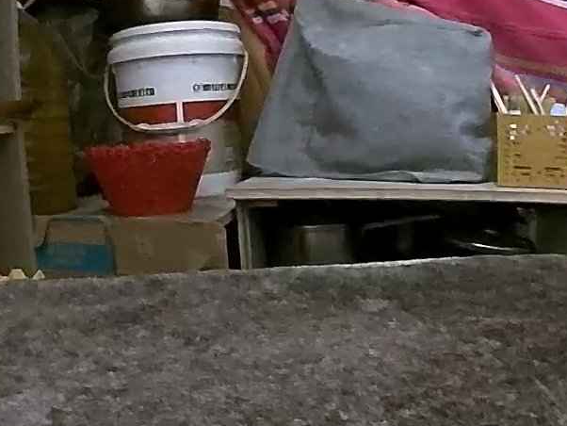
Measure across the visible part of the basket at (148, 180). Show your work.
Real size ≈ 18.2 cm
Opposite edges: (99, 183), (201, 174)
Size in pixels = √((201 - 99)² + (183 - 174)²) = 102 px
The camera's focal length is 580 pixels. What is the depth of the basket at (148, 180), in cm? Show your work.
Depth = focal length × real size / size in pixels = 580 × 18.2 / 102 = 103.5 cm
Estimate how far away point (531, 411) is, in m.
0.317
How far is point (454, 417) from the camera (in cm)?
32.5
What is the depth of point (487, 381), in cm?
36.4
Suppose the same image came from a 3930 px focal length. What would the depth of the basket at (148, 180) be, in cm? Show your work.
Depth = focal length × real size / size in pixels = 3930 × 18.2 / 102 = 701.2 cm
